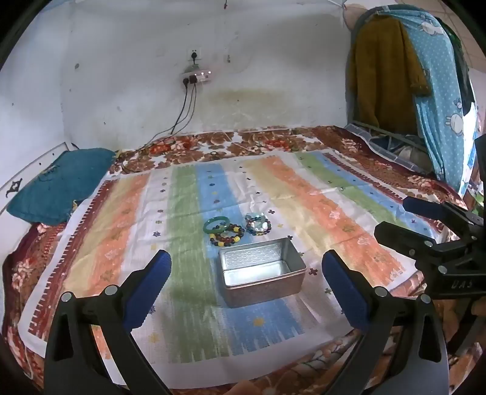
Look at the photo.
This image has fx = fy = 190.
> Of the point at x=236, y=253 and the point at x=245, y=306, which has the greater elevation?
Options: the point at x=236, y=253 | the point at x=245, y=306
the point at x=236, y=253
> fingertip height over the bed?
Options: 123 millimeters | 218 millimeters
218 millimeters
